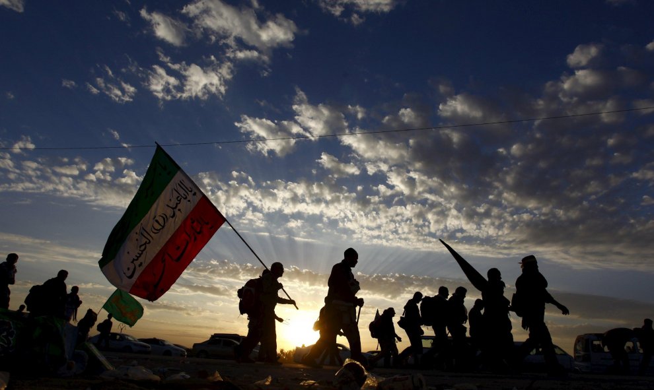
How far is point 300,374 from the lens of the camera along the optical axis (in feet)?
20.8

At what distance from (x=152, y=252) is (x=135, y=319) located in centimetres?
442

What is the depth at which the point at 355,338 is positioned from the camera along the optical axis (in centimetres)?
762

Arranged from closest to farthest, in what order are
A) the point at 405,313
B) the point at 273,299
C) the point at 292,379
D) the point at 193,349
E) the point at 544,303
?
the point at 292,379 < the point at 544,303 < the point at 273,299 < the point at 405,313 < the point at 193,349

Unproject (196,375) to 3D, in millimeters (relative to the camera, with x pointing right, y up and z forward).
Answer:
(-1223, -1697, 4664)

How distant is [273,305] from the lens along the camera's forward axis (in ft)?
28.7

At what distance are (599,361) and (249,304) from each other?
1706 cm

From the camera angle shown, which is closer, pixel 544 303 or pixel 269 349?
pixel 544 303

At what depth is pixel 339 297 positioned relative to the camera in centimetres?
761

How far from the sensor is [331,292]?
7.68 metres

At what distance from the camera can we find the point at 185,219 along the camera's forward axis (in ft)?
28.7

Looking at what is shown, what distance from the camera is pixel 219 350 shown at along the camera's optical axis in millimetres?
32469

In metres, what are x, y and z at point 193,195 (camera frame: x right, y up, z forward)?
(-2.41, 0.00, 9.00)

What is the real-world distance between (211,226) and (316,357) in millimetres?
3000

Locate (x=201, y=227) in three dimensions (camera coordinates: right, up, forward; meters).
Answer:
(-2.24, -0.59, 8.91)

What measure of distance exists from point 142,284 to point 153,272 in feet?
0.90

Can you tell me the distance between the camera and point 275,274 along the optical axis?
29.0 feet

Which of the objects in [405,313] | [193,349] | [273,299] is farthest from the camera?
[193,349]

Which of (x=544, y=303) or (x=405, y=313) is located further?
(x=405, y=313)

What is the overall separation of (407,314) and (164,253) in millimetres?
5730

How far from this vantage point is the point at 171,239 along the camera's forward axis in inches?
333

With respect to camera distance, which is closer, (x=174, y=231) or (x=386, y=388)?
(x=386, y=388)

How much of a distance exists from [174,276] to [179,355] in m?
28.8
